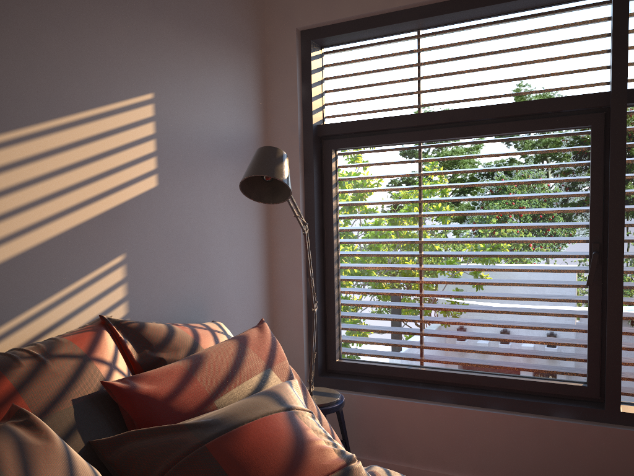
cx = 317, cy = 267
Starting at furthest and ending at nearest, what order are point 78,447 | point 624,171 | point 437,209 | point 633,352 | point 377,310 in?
point 377,310 > point 437,209 > point 633,352 > point 624,171 > point 78,447

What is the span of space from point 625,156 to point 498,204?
57 centimetres

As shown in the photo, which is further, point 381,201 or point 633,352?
point 381,201

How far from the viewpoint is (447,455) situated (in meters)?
2.71

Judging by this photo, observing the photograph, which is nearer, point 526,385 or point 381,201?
point 526,385

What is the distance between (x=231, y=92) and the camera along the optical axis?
2708 millimetres

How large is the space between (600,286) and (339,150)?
4.83 feet

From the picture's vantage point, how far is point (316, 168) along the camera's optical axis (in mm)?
2992

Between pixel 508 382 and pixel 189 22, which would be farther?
pixel 508 382

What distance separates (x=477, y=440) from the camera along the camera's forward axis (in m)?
2.64

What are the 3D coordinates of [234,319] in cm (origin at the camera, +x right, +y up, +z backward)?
(-42, -26, -276)

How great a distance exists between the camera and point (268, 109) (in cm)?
301

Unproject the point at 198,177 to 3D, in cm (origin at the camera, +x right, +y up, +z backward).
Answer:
(-54, 41, -249)

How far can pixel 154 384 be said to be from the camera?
1576mm

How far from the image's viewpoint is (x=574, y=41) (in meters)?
2.47

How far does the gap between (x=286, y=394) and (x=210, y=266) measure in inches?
43.6

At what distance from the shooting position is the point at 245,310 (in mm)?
2846

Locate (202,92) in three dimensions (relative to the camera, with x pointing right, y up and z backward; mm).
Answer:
(-523, 804, -2512)

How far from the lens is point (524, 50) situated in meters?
2.56

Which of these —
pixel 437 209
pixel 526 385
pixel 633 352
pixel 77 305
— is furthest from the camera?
pixel 437 209

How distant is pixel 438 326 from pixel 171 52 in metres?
1.82

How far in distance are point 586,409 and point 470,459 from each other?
0.59 metres

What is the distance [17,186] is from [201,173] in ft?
3.00
